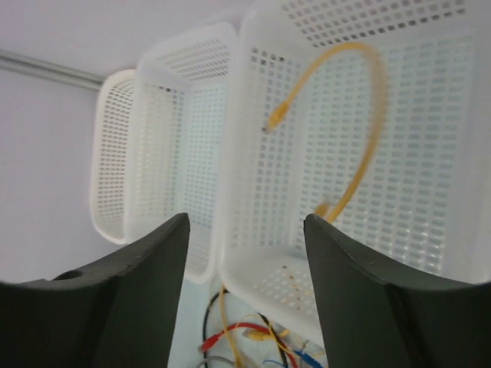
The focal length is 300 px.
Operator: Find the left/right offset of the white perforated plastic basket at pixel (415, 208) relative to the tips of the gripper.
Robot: Just about 17.3 cm right.
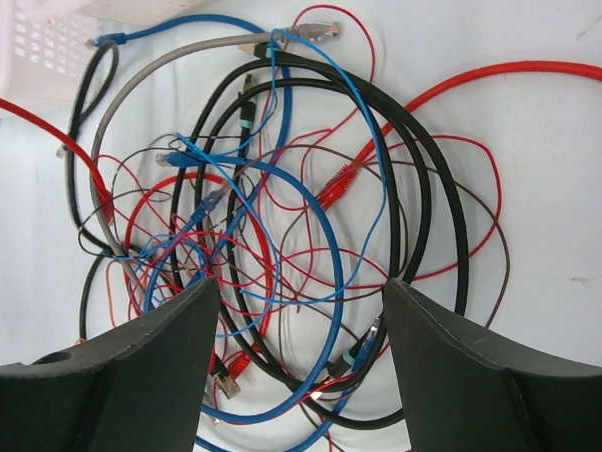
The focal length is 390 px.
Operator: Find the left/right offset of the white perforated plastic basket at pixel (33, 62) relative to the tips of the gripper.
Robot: Just about 23.9 cm left.
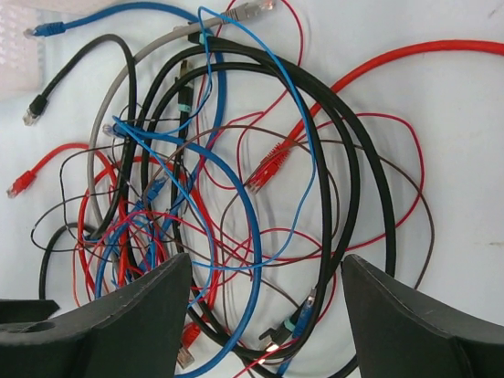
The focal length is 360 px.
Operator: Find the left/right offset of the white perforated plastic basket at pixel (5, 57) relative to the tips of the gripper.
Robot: Just about 26.7 cm left.
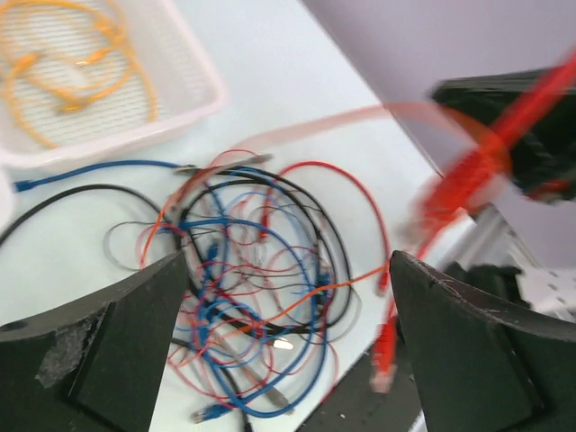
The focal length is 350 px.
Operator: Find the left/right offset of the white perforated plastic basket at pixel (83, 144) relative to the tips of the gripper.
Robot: Just about 20.5 cm left.
